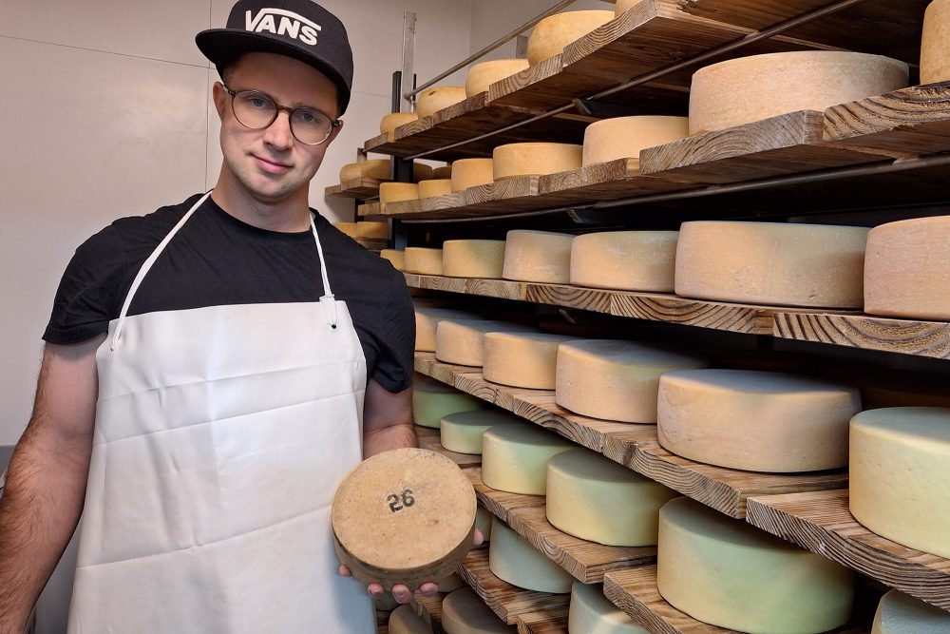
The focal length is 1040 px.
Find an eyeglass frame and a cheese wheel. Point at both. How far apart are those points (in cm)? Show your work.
Eyeglass frame: at (278, 111), depth: about 125.8 cm
Cheese wheel: at (796, 79), depth: about 107.6 cm
Difference in the image plane: about 56.8 cm
Depth difference = 125.8 - 107.6 = 18.2 cm
Total distance = sqrt(difference in the image plane^2 + depth difference^2) = sqrt(56.8^2 + 18.2^2) = 59.6 cm
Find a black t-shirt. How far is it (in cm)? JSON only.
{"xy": [234, 280], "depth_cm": 127.6}
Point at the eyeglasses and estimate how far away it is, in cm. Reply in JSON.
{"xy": [269, 110], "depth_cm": 126.5}
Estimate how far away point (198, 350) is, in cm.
122.7
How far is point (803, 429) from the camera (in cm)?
113.5
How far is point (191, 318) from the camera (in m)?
1.232
